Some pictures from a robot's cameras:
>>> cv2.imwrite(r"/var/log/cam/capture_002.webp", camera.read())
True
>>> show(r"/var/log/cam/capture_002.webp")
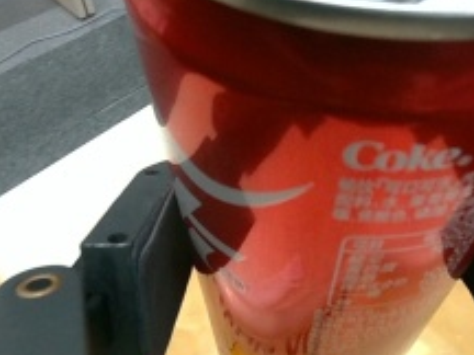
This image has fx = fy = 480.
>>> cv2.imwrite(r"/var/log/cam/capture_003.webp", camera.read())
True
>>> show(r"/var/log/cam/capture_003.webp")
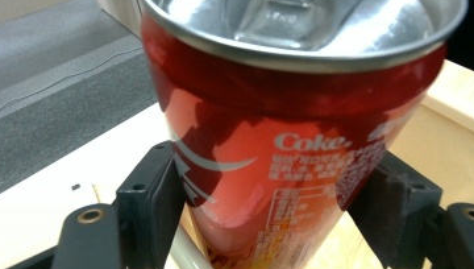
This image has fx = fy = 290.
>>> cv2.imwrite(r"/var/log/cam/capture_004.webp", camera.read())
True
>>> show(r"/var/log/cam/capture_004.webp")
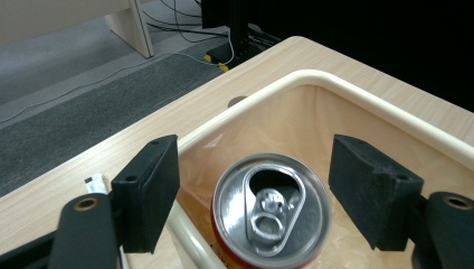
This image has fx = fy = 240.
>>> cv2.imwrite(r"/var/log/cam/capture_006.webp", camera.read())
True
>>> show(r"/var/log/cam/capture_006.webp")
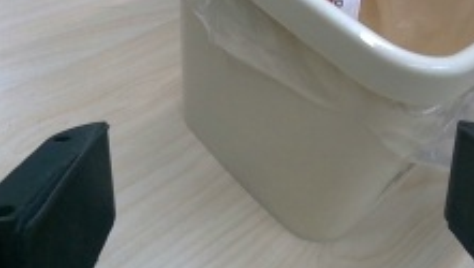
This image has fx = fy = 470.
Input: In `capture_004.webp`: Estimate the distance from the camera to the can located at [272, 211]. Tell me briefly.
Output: Looks like 11.0 cm.
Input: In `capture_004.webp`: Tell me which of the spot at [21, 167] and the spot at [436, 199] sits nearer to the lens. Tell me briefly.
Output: The spot at [436, 199] is closer.
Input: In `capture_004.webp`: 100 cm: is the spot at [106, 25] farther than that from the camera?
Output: yes
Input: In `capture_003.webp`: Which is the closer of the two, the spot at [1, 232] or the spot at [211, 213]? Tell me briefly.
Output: The spot at [211, 213] sits closer.
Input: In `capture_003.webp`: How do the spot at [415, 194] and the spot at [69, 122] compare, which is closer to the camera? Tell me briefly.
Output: The spot at [415, 194] is closer.
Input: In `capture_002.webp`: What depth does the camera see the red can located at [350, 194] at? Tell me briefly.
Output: That's 4.9 cm.
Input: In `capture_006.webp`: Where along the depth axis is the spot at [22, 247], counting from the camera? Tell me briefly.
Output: Maybe 6.4 cm.
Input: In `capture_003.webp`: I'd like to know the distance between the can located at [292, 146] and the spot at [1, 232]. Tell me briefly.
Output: Close to 32.2 cm.
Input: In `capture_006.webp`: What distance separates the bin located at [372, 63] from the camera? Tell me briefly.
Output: 15.8 cm or so.
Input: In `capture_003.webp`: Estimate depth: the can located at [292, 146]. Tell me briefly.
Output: I'd estimate 4.8 cm.
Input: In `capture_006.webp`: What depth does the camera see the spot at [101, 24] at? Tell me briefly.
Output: Somewhere near 36.9 cm.
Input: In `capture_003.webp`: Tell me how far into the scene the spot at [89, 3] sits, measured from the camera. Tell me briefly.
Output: It's 191.6 cm away.
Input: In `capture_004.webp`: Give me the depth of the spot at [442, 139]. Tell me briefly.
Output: It's roughly 14.8 cm from the lens.
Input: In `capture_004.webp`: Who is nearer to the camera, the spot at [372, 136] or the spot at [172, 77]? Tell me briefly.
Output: The closer one is the spot at [372, 136].
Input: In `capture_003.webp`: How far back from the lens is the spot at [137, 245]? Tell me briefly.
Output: Around 7.2 cm.
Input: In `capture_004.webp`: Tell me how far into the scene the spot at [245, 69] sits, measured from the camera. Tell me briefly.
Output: 43.7 cm or so.
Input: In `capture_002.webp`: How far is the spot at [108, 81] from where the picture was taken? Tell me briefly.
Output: Estimated at 144.0 cm.
